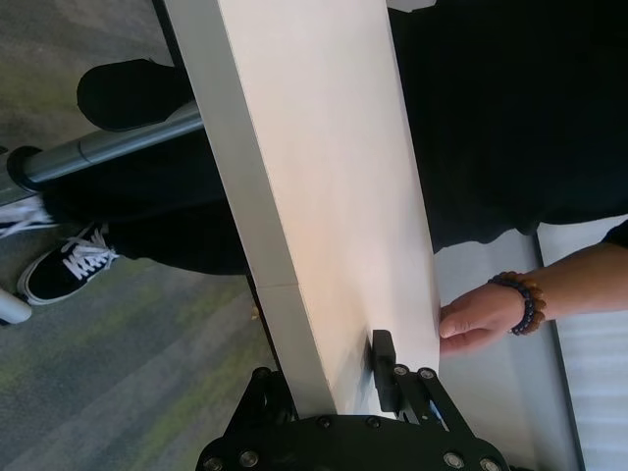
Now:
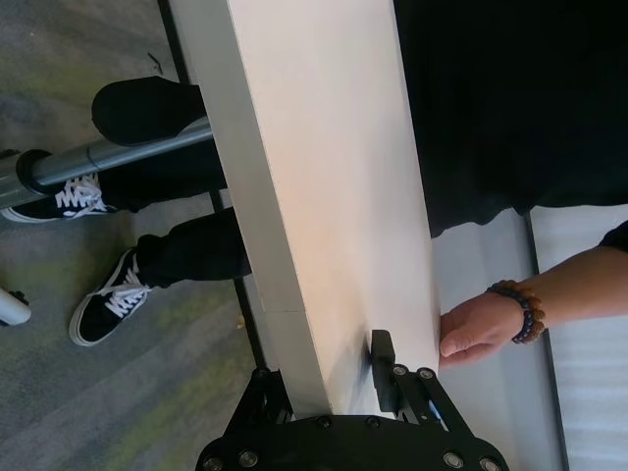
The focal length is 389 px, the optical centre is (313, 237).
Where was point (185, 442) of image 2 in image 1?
[211, 428]
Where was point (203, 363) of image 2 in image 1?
[222, 354]
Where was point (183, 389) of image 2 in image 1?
[205, 379]
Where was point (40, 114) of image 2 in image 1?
[54, 126]
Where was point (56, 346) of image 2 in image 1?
[87, 344]
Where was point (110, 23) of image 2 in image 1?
[111, 31]
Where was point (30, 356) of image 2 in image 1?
[65, 354]
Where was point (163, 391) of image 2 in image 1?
[187, 381]
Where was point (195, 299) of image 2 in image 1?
[211, 294]
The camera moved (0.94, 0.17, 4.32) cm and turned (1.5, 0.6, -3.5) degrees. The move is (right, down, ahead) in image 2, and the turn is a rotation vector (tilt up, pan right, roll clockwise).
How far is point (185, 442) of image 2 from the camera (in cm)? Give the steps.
Match in image 1: (211, 428)
Lens distortion: small
With the camera's turn undone = (211, 428) rotated by (-1.5, -0.6, 3.5) degrees = (193, 435)
Disparity in x = 193 - 185 = 8 px, too small to triangulate
Depth by eye: about 111.6 cm
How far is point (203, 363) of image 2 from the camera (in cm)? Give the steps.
Match in image 1: (222, 354)
Lens distortion: small
With the camera's turn undone = (222, 354) rotated by (-1.5, -0.6, 3.5) degrees = (210, 360)
Disparity in x = 210 - 203 = 7 px, too small to triangulate
Depth by eye: about 124.1 cm
